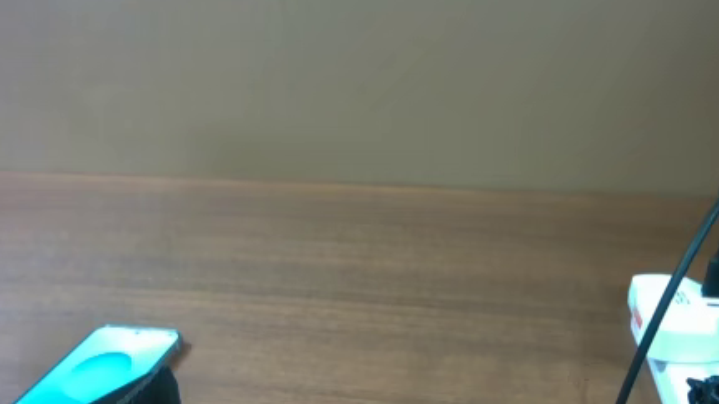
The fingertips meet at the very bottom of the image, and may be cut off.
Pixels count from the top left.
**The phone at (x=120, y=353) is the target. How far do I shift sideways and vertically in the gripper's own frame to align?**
21.9 cm left / 17.5 cm down

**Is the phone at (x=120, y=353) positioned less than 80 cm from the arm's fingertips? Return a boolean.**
true

